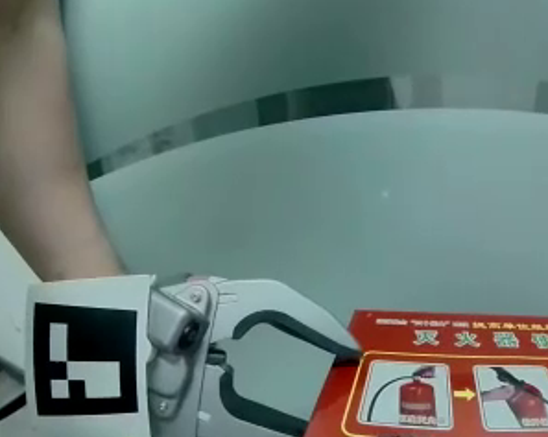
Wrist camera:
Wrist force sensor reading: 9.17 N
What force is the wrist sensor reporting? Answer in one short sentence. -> The wrist force sensor reads 9.17 N.
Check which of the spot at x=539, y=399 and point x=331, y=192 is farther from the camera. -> It would be point x=331, y=192.
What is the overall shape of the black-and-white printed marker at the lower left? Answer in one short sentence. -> The marker is square.
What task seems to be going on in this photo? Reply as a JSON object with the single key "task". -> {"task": "using a gripper to handle a red fire extinguisher box"}
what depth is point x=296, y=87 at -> About 36.1 centimeters.
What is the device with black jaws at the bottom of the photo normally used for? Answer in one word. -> Gripping
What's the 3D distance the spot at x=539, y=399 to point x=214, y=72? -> They're about 50.6 centimeters apart.
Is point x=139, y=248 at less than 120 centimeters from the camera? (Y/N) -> Y.
